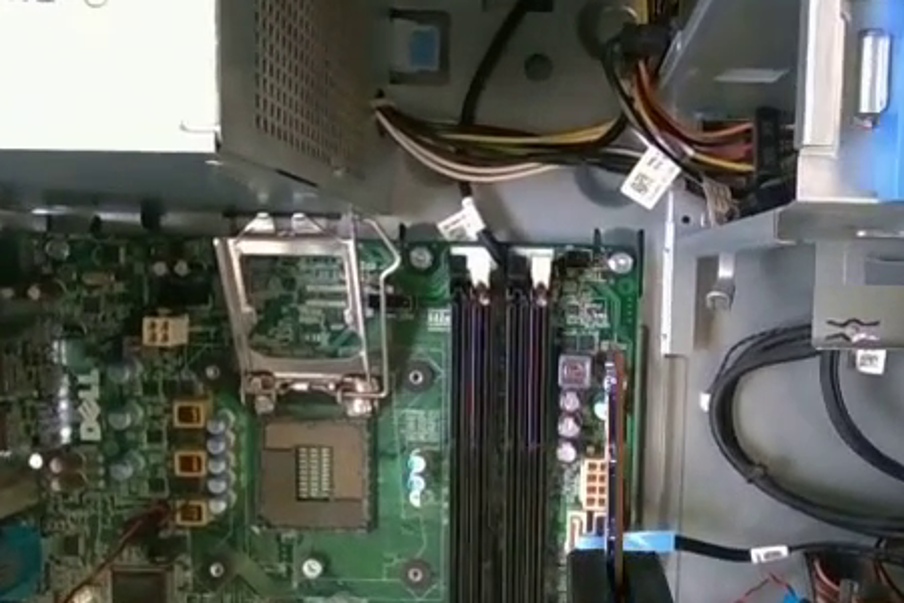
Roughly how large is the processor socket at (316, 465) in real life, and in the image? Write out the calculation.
Actual size: about 4.0 cm
Edges: (316, 421), (316, 527)
Apparent size = 527 - 421 = 106 px
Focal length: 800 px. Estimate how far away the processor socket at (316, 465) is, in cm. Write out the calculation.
Depth = focal length * actual size / apparent size = 800 * 4.0 / 106 = 30.2 cm
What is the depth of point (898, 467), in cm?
28.2
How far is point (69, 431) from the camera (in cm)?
29.0
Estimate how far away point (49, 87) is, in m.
0.142
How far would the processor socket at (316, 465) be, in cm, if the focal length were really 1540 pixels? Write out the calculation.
Depth = focal length * actual size / apparent size = 1540 * 4.0 / 106 = 58.1 cm
